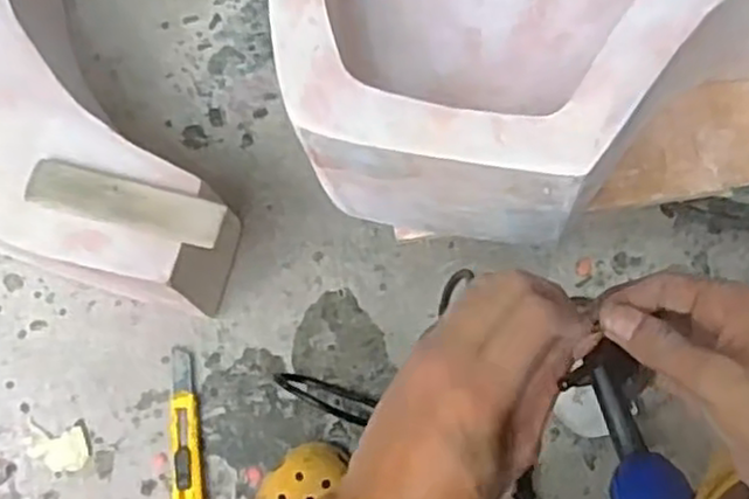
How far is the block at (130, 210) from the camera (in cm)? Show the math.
Opposite edges: (29, 178), (222, 228)
True size ≈ 15.5 cm
Apparent size = √((222 - 29)² + (228 - 178)²) = 199 px
Focal length ≈ 820 px
Depth = focal length × true size / apparent size = 820 × 15.5 / 199 = 63.9 cm
